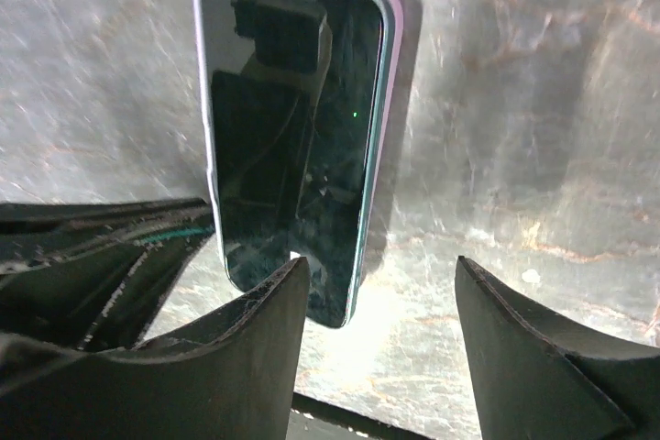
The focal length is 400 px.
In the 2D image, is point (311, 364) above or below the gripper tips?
Below.
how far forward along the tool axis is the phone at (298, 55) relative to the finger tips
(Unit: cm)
About 5.3 cm.
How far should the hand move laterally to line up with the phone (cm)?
Left 2.9 cm.
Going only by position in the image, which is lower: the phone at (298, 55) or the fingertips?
The fingertips.
